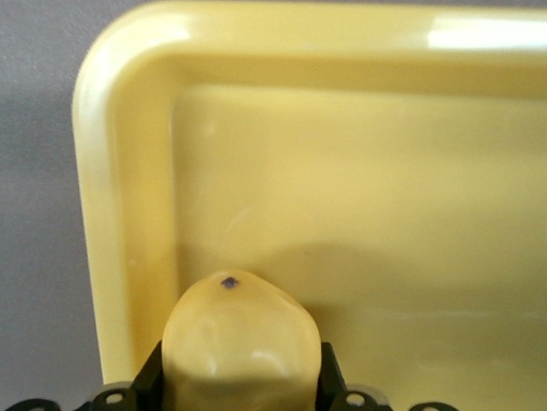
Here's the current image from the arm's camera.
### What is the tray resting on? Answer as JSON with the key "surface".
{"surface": "plain grey surface"}

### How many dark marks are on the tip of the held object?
Just one

### I want the one farther from the camera, the spot at (236, 364) or the spot at pixel (452, 0).
spot at pixel (452, 0)

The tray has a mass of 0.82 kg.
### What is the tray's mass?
The tray's mass is 0.82 kg.

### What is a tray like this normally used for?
It is normally used for holding or carrying items.

